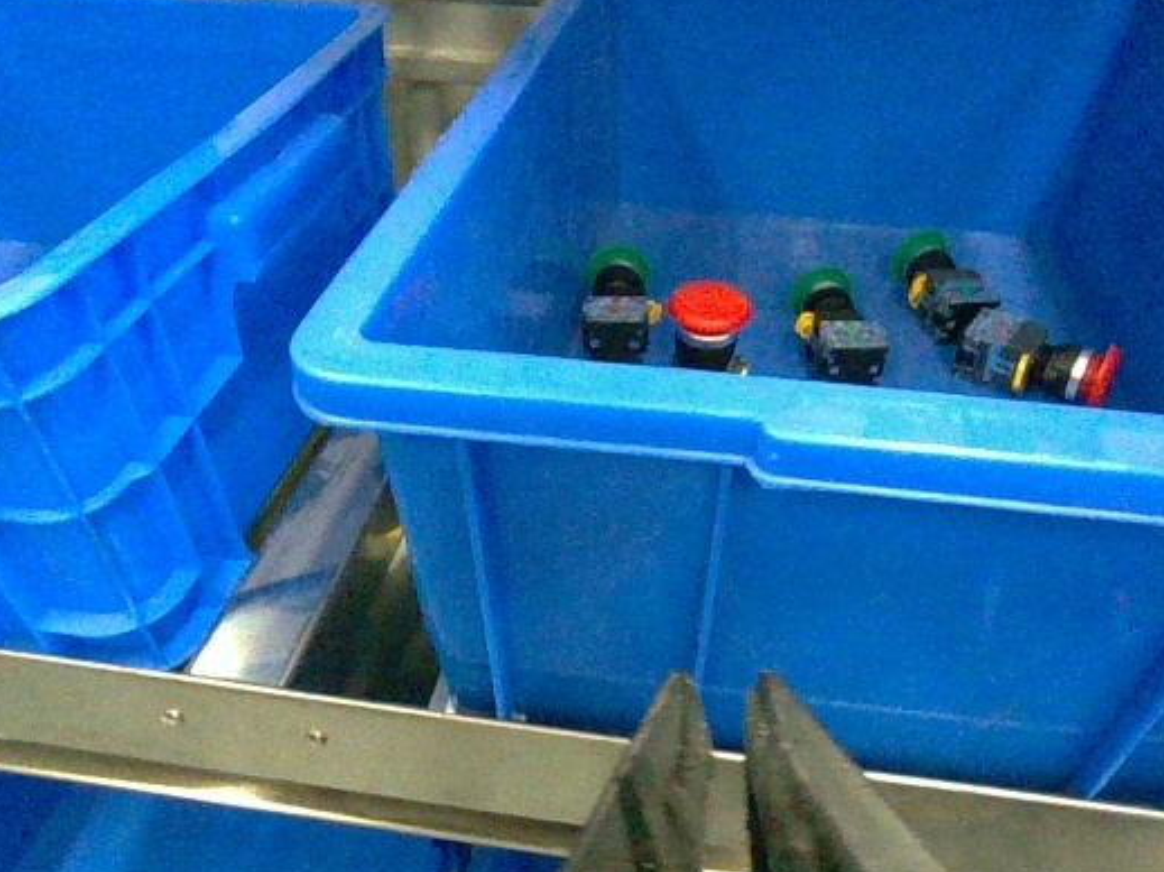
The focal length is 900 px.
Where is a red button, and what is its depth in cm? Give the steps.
Position in the image: (709, 308)
Opposite edges: (669, 309), (752, 309)
Size in pixels = 752 - 669 = 83 px
Physical size ≈ 4.4 cm
Distance = focal length · physical size / size in pixels = 900 · 4.4 / 83 = 47.7 cm
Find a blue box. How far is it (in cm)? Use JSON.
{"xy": [1073, 583], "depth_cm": 23.7}
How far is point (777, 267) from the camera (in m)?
0.603
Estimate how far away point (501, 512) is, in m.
0.250
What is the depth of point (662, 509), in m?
0.238
